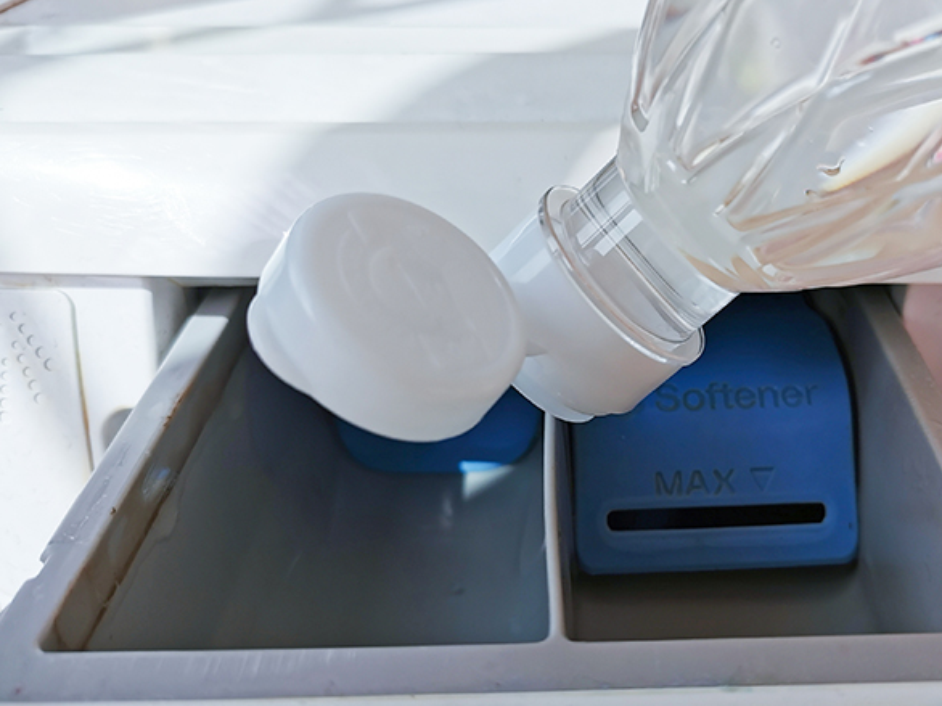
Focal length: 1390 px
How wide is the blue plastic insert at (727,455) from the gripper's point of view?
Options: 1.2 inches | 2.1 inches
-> 2.1 inches
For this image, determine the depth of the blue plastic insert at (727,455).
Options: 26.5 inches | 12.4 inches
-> 12.4 inches
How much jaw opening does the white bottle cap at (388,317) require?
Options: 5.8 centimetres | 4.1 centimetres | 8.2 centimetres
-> 4.1 centimetres
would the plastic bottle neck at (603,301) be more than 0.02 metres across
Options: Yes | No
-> Yes
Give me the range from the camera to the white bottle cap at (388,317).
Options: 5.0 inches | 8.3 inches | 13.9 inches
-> 8.3 inches
